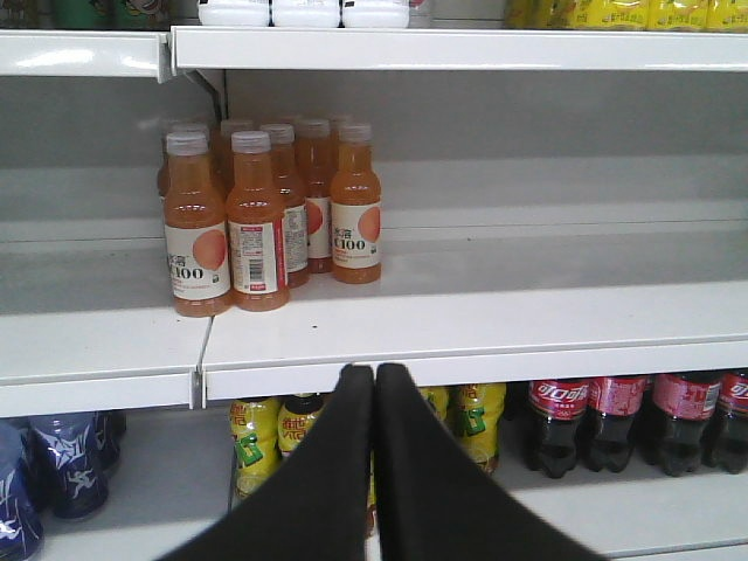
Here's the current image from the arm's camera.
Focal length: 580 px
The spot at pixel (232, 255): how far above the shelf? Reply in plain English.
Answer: It's 0.066 metres up.
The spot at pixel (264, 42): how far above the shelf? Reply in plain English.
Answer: It's 0.291 metres up.
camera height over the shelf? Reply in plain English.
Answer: It's 0.307 metres up.
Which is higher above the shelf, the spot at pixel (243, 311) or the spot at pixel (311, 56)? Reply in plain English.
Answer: It's the spot at pixel (311, 56).
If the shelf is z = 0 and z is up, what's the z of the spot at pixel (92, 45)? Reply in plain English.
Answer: Its height is 0.287 metres.
